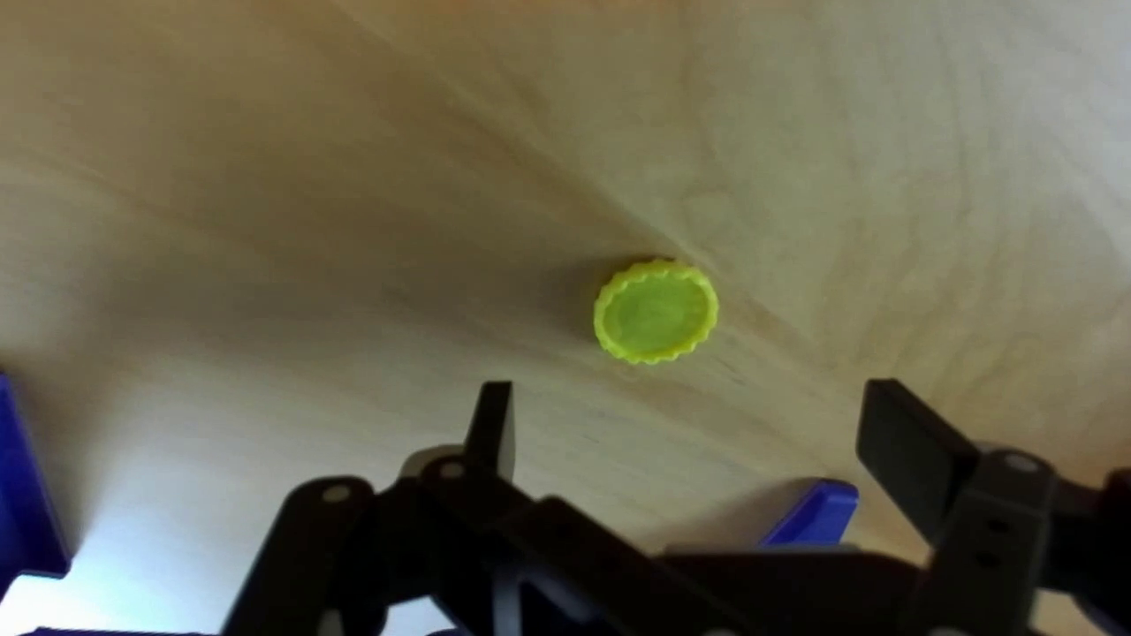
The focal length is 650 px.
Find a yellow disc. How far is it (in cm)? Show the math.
Position in the image: (656, 311)
Edges: (593, 325), (717, 298)
Apparent span = √((717 - 593)² + (325 - 298)²) = 127 px
Physical span ≈ 3.2 cm
Depth = focal length × physical span / apparent span = 650 × 3.2 / 127 = 16.4 cm
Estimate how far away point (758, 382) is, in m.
0.196
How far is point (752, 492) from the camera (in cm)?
23.9
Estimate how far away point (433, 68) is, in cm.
12.5
